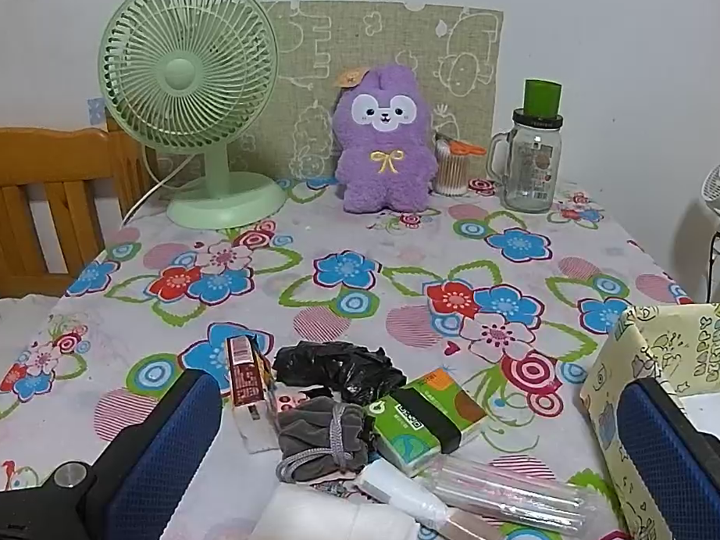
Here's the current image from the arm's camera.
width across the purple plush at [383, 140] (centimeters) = 13
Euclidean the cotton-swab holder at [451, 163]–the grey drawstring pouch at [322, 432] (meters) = 0.50
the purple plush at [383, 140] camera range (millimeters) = 634
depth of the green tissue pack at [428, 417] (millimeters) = 303
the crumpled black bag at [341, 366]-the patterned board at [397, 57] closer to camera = crumpled black bag
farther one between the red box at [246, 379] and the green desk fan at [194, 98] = green desk fan
